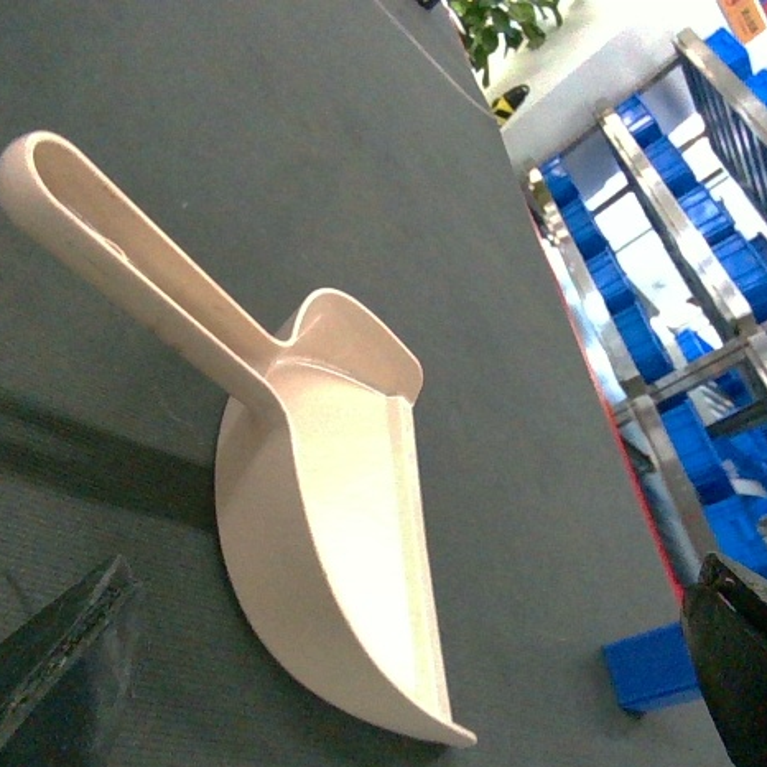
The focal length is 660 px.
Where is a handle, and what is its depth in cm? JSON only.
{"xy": [55, 196], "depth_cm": 20.1}
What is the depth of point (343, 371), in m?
0.419
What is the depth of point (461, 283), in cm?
73.0
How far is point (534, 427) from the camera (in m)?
0.671
